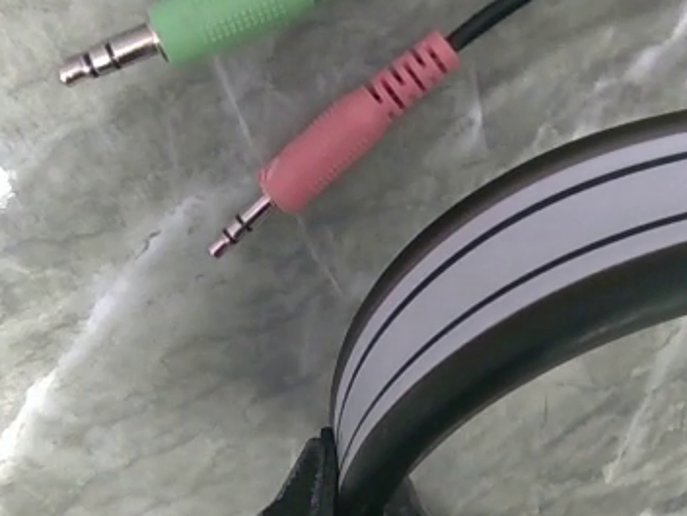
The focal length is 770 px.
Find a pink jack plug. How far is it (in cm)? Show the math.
Location: (341, 137)
Edge pixels: (211, 254), (444, 42)
Size in the image = sqrt((444 - 211)**2 + (254 - 42)**2) = 315 px
Actual size ~ 4.9 cm
Distance from the camera = focal length * actual size / size in the image = 770 * 4.9 / 315 = 12.0 cm
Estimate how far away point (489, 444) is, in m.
0.179
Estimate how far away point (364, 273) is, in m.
0.138
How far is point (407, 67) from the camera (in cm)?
11.2
